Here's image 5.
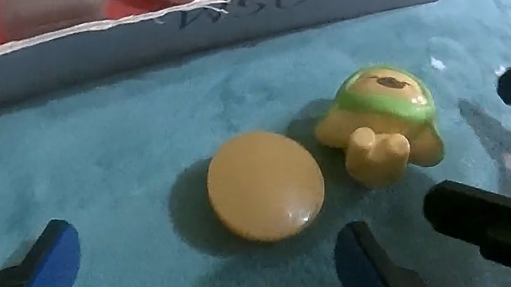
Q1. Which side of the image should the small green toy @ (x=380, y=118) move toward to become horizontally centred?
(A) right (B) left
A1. (B) left

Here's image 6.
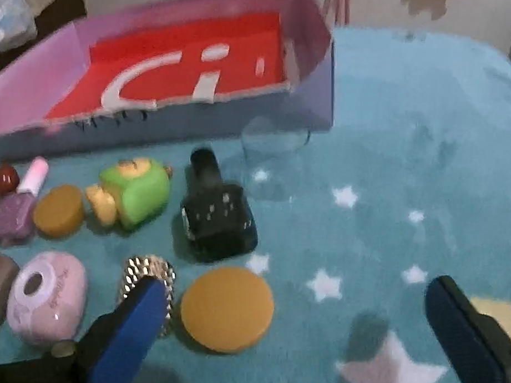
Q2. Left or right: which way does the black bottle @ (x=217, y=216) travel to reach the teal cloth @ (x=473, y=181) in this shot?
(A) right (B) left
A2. (A) right

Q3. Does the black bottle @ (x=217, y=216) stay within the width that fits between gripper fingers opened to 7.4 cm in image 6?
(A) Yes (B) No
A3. (A) Yes

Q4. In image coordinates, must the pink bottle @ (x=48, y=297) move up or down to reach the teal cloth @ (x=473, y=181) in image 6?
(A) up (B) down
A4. (A) up

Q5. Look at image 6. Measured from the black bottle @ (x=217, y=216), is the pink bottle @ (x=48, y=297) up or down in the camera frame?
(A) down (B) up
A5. (A) down

